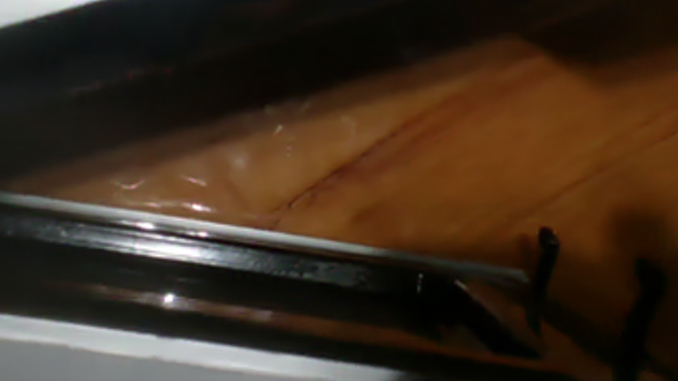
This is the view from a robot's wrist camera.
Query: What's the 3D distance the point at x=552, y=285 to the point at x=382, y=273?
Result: Estimated: 10.7 centimeters.
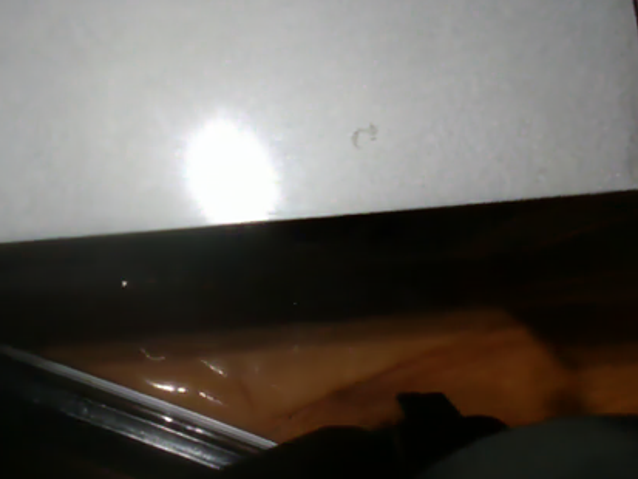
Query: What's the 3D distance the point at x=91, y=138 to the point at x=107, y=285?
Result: Estimated: 27.7 centimeters.
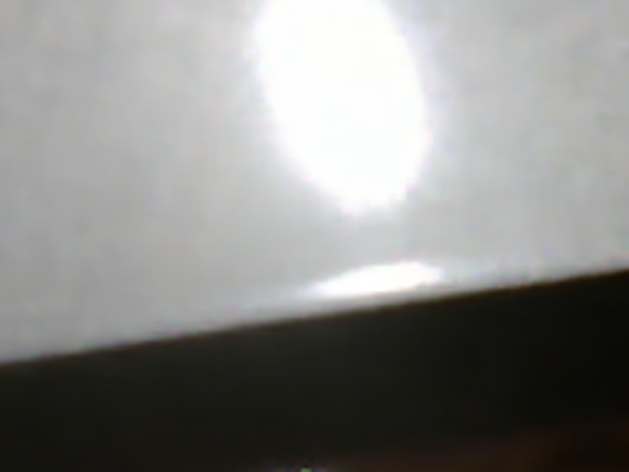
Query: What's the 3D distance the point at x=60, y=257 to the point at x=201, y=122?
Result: Estimated: 1.3 centimeters.
